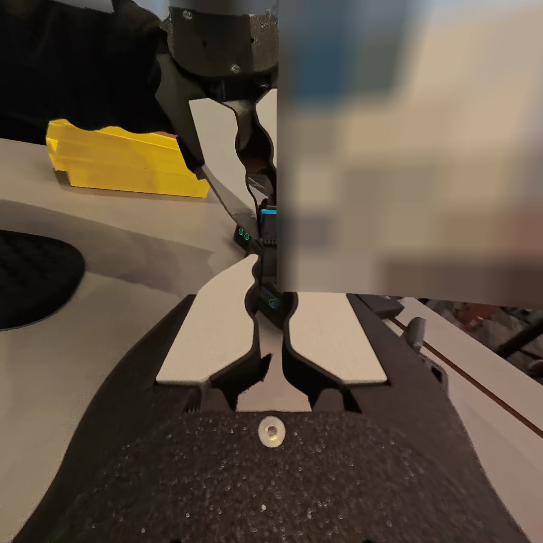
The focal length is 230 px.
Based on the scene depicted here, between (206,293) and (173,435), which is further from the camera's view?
(206,293)

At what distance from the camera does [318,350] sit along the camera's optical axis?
72 mm

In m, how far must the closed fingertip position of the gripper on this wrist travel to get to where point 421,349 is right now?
0.368

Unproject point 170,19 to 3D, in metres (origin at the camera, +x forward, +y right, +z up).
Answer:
(0.140, -0.062, 0.155)

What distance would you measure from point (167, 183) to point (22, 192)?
0.752 ft

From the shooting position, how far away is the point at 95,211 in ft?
1.207

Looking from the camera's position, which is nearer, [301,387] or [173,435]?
[173,435]

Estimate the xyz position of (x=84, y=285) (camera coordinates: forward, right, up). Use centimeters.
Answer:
(24.8, -20.4, -1.6)

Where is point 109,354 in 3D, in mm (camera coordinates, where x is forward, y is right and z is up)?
(200, -142, -73)

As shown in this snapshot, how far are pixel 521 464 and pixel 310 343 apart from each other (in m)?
0.383

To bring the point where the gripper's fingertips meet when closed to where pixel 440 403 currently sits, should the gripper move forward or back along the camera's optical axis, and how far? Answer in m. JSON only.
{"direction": "back", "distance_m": 0.086}

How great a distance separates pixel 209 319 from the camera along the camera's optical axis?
0.272 ft

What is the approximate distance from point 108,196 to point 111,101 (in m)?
0.273

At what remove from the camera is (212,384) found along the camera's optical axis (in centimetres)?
6.4

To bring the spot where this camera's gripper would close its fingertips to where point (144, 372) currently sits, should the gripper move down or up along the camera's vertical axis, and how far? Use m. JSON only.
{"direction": "down", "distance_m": 0.038}

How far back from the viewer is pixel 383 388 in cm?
6.2

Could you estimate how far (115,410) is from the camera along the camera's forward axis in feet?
0.186

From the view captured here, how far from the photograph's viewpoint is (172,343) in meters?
0.074

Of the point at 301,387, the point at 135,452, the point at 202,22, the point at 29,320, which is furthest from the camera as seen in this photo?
the point at 29,320

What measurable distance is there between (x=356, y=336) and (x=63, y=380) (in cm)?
21.9

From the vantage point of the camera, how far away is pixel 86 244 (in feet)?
0.984

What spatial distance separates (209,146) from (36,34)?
17.4 centimetres

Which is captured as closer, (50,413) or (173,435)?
(173,435)

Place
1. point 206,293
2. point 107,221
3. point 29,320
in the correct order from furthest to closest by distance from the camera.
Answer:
point 107,221
point 29,320
point 206,293

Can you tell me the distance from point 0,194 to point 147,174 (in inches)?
8.32

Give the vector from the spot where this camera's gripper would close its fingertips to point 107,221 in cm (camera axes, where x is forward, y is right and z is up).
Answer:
(21.4, -25.8, 6.9)

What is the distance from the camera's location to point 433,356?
0.372 m
